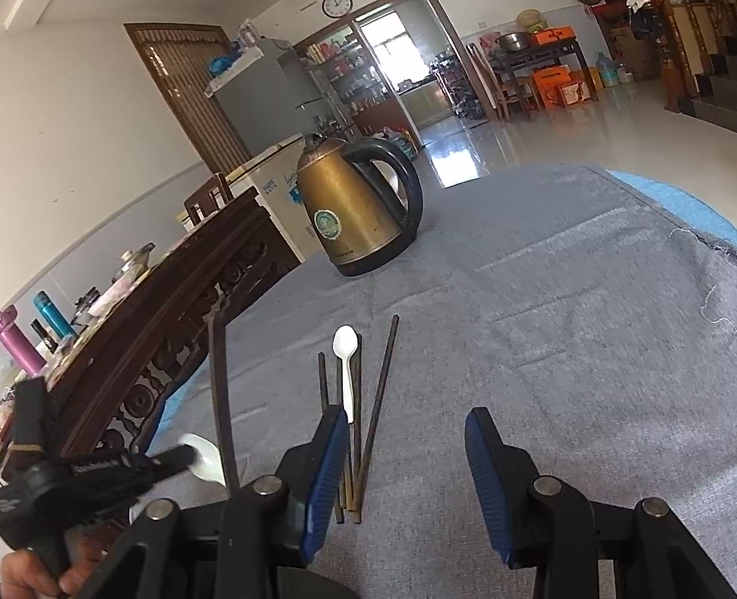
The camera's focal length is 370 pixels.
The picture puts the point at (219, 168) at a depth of 258.6 cm.
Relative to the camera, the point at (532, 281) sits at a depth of 36.8 cm.
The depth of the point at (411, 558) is 20.6 cm.
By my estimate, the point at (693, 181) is 124.6 cm from the camera.
